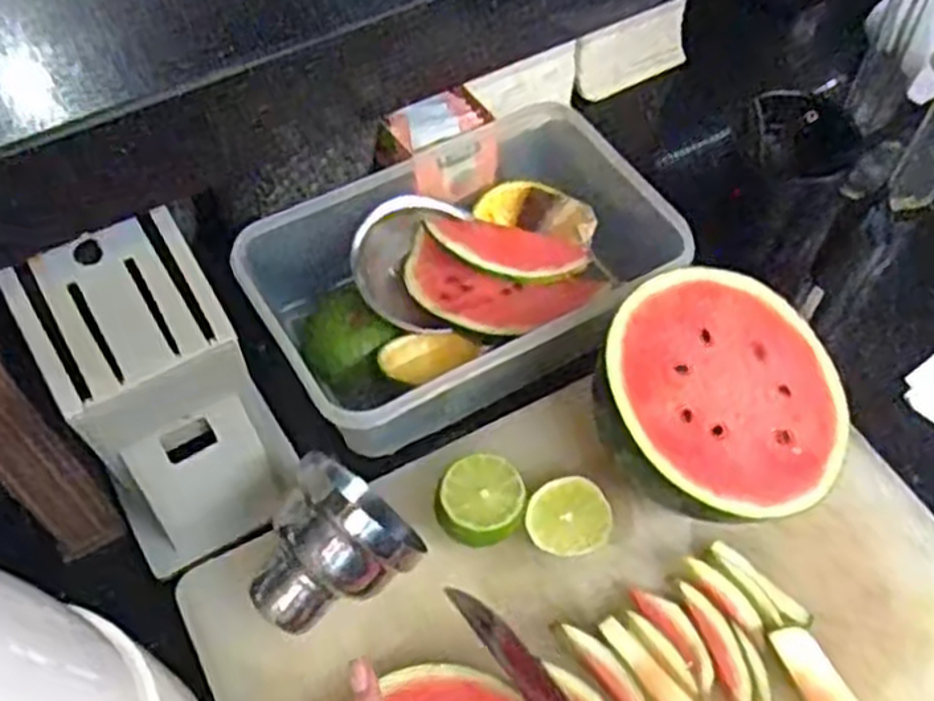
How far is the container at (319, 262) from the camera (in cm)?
59.7
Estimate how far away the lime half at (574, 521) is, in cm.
51.2
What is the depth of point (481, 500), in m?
0.491
